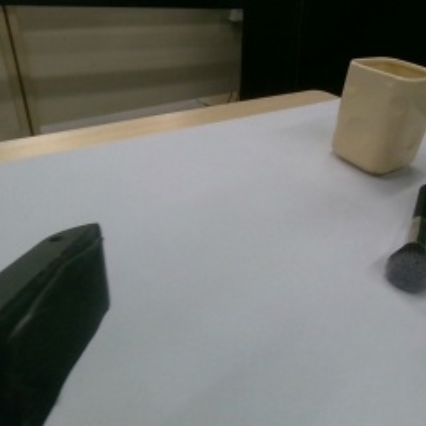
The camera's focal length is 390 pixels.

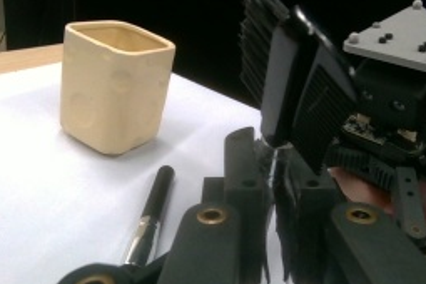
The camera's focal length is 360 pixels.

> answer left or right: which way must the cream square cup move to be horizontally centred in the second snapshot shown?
right
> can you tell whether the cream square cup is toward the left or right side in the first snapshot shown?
right
